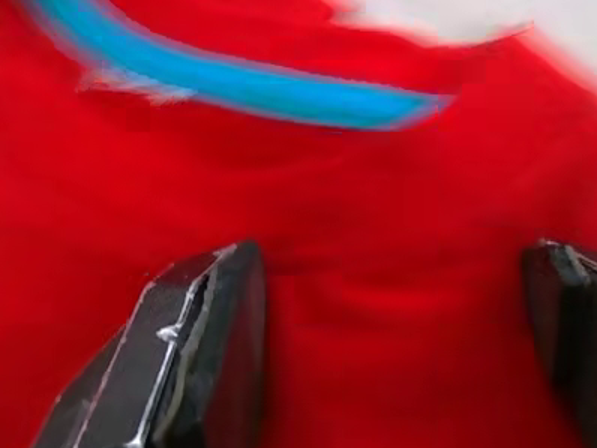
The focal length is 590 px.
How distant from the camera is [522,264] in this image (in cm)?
9.2

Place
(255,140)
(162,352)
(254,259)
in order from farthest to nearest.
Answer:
(255,140)
(254,259)
(162,352)

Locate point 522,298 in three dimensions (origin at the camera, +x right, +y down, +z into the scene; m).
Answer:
(0.036, 0.012, 0.091)

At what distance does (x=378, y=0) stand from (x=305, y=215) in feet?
0.18

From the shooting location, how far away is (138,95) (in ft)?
0.40

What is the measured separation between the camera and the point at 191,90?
0.12 meters

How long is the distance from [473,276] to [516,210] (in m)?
0.01

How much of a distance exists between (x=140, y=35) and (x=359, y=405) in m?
0.09

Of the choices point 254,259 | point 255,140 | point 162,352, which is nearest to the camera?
point 162,352

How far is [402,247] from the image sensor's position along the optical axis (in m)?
0.10

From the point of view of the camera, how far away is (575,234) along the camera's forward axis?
0.306 feet

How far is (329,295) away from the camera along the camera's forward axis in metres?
0.10

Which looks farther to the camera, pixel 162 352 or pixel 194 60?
pixel 194 60

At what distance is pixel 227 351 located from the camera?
68mm

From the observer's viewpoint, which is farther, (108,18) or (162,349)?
(108,18)

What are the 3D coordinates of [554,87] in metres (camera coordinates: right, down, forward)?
(0.048, -0.026, 0.106)

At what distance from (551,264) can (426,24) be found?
0.06 meters

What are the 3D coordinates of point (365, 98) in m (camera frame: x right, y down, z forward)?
(0.013, -0.024, 0.112)

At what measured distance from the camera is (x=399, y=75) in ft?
0.39

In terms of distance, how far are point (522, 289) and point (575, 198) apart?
0.02m

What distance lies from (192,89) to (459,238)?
0.204ft

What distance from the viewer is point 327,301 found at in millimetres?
95
